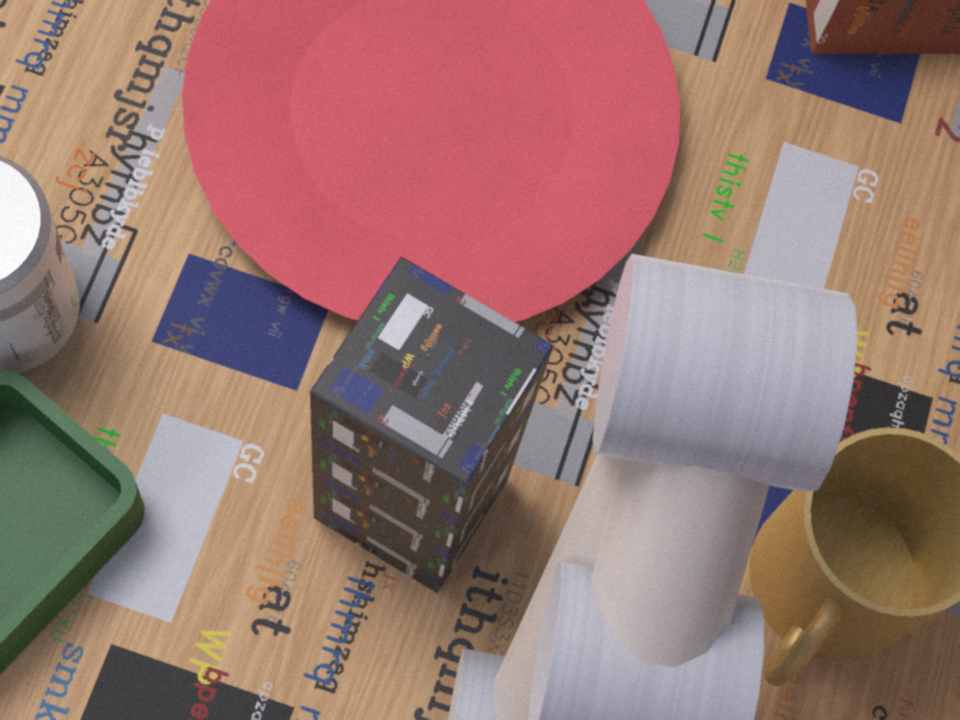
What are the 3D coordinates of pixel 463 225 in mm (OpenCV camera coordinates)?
(-9, -71, 941)

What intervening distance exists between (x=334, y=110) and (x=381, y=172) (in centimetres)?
4.4

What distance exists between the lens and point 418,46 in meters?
0.975

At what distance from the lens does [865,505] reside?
90.7cm

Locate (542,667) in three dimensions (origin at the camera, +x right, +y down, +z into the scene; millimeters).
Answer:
(24, 118, 688)

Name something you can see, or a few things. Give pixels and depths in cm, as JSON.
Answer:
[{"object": "box", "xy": [421, 421], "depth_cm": 69.9}, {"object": "plate", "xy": [432, 141], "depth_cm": 95.6}]

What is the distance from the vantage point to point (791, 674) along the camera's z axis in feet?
2.634

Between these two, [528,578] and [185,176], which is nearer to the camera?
[528,578]

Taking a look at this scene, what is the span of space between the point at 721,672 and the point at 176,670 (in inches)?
12.10

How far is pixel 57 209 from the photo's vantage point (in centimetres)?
93.0

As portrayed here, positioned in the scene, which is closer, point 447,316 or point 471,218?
point 447,316

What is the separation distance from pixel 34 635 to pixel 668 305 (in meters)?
0.400

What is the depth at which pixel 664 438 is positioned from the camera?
1.992 feet

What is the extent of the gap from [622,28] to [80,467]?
372 millimetres

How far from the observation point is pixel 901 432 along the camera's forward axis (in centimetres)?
80.9

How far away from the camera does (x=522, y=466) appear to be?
2.965 feet

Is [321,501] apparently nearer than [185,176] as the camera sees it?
Yes

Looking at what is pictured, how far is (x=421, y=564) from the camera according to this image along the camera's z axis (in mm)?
844
